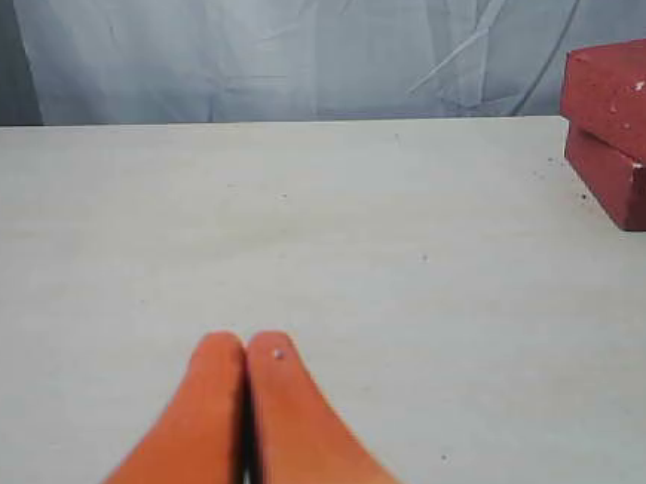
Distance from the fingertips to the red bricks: 44.4 centimetres.
